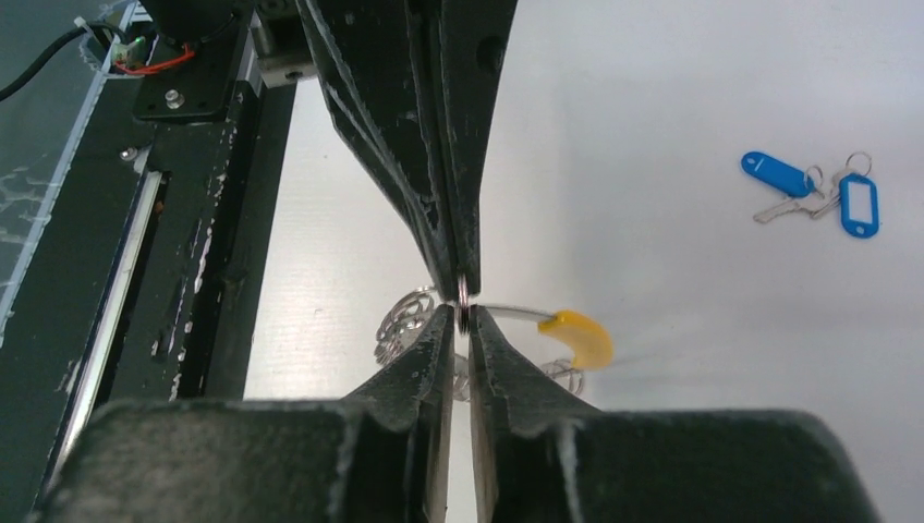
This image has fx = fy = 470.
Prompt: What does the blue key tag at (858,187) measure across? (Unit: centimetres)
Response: 2.3

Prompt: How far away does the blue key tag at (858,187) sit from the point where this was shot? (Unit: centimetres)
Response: 31.3

